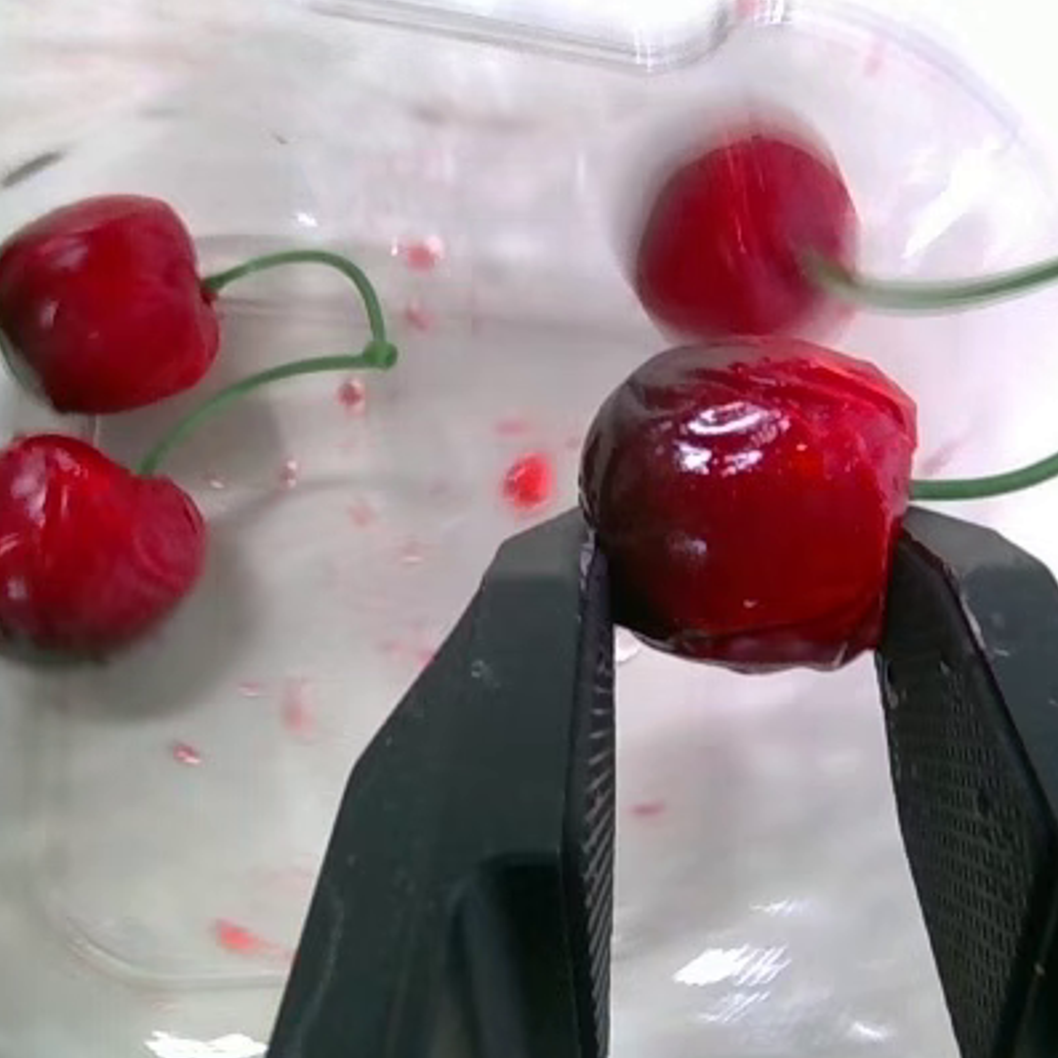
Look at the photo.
Input: Between the glossy red cherry at (744, 462) and the image centre, which has the larger pixel x-coordinate, the object or the centre?
Output: the object
Input: Which side should I shove the thin stem at (190, 422) from, right or left, so it slides out of the frame across the more distant side edge?
Output: left
Input: Suppose the thin stem at (190, 422) and the glossy red cherry at (744, 462) trade spots. Would the thin stem at (190, 422) then be the one farther right in the image?
Output: yes
